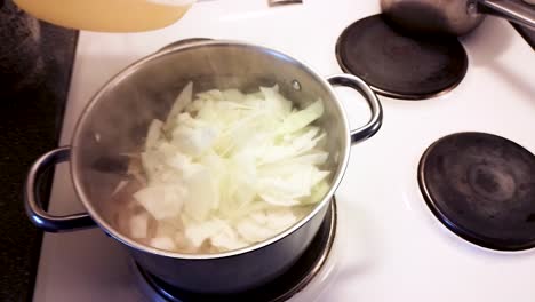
Measured point to point, the vegetable pile in pot near <223, 172> and the pot rim near <214, 255> are 139 mm apart.
From where the picture was taken, the pot rim is about 561 mm away.
Measured point to point, the pot handle near <34, 198> and the spot at pixel <54, 77> are 275 mm apart.
As the crow flies, the black burner plate near <400, 60> to the spot at pixel <492, 157> is 170 mm.
The black burner plate near <400, 60> has a depth from the camera of 841 mm.
The vegetable pile in pot lies at roughly 687 mm from the camera.
The spot at pixel <244, 150> and the spot at pixel <265, 137> are 29 mm apart.
Looking through the camera, the pot handle near <34, 198> is about 600 mm away.
